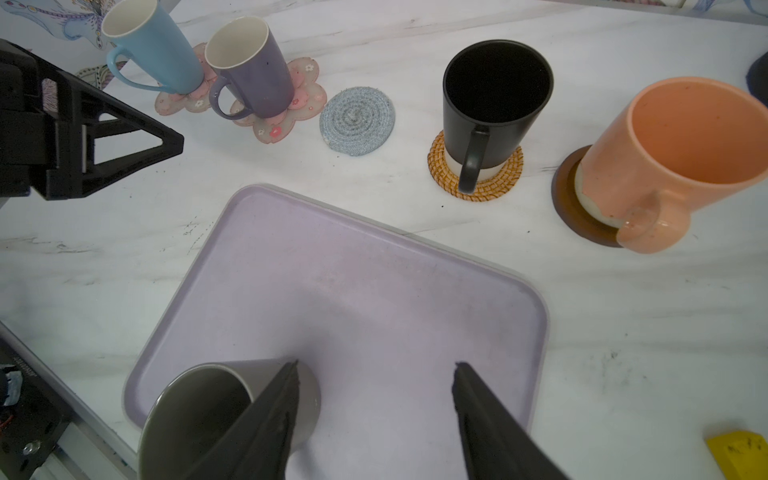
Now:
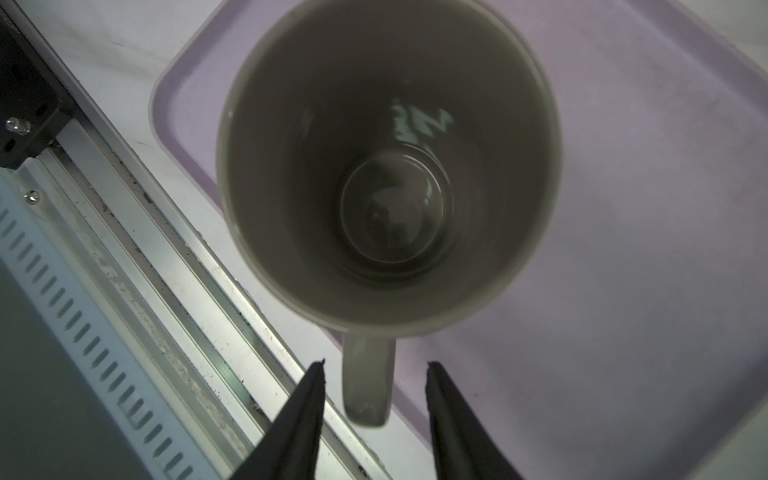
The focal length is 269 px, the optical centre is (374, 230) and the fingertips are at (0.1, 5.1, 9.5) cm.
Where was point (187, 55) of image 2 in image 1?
[147, 350]
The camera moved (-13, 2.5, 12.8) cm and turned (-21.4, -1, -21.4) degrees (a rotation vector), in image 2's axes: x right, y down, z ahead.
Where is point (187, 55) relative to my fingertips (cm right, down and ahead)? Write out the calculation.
In image 1: (147, 350)
Lens distortion: small, but non-square pixels can throw off triangulation
Depth by eye ~ 18.7 cm
Right of the camera ~ -13.1 cm
Down from the camera ~ -11.3 cm
Offset = (right, down, depth) - fingertips = (-13.1, -11.3, 18.7) - (0.1, 5.1, 9.5) = (-13.2, -16.4, 9.2) cm
If I closed now, would that point be between the fingertips? no
